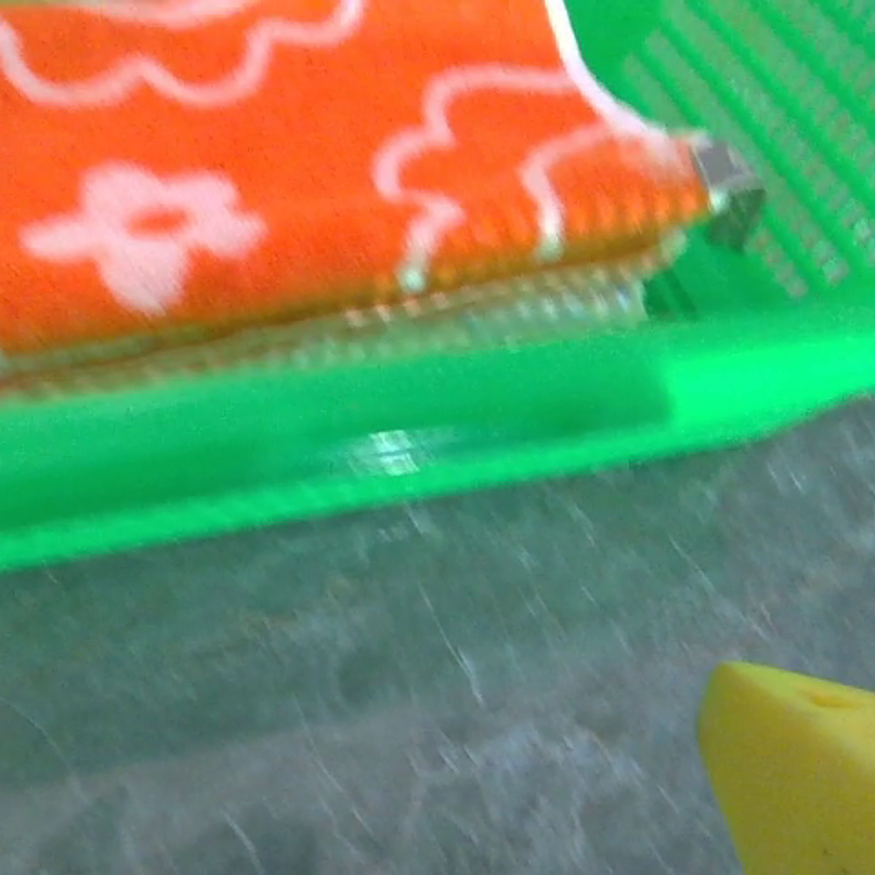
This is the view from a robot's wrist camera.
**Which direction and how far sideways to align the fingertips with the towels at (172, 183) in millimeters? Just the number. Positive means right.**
-40

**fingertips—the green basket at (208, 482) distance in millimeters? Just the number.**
34

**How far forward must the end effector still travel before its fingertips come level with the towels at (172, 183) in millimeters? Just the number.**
109

